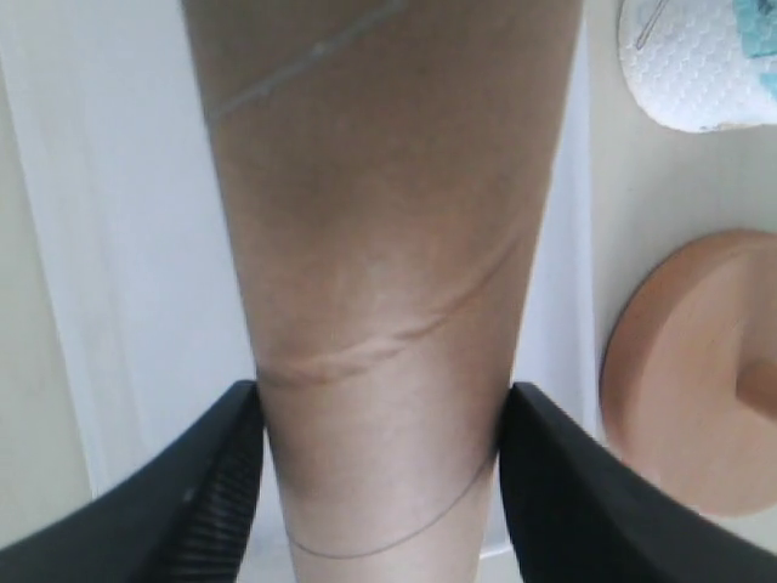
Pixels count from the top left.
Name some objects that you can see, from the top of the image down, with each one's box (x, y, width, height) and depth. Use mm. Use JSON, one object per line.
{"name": "white paper towel roll", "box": [619, 0, 158, 132], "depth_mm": 207}
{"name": "round wooden lid", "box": [601, 231, 176, 285], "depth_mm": 251}

